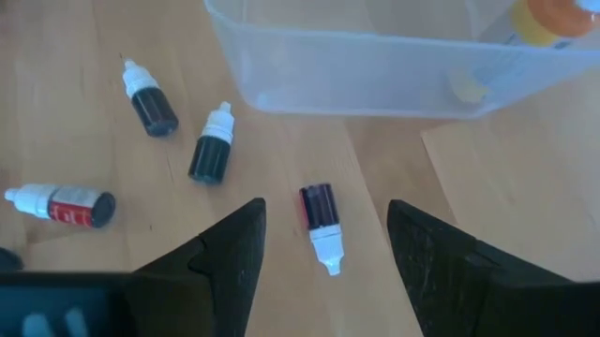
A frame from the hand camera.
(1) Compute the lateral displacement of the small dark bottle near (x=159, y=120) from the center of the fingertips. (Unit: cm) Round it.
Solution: Left 9 cm.
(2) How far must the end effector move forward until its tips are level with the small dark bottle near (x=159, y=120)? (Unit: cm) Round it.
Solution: Around 7 cm.
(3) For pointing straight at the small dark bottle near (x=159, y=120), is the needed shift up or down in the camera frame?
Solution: Up.
